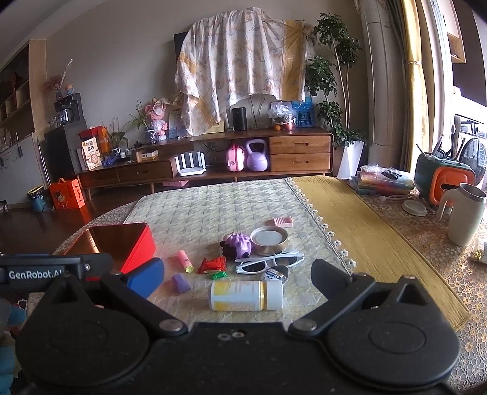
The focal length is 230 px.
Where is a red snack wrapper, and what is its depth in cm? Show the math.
Pixel: (212, 263)
Endpoints: (199, 266), (226, 263)
Span in pixels = √((226 − 199)² + (266 − 263)²) = 27 px
Physical span ≈ 4.9 cm
Depth = focal length × physical span / span in pixels = 230 × 4.9 / 27 = 41.7 cm
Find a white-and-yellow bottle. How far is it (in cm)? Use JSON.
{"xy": [246, 295], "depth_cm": 28.8}
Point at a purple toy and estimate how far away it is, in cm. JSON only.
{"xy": [239, 244], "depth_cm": 40.1}
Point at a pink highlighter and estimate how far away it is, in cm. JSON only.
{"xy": [184, 259], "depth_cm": 41.5}
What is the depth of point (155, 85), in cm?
183.5
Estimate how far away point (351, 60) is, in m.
1.39
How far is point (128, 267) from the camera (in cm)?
34.5
